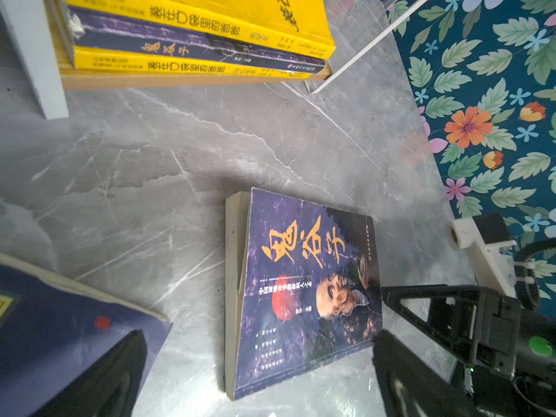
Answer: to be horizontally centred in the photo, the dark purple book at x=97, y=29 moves right.
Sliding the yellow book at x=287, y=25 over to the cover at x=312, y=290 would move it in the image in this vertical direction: down.
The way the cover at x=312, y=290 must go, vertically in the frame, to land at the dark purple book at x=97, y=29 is up.
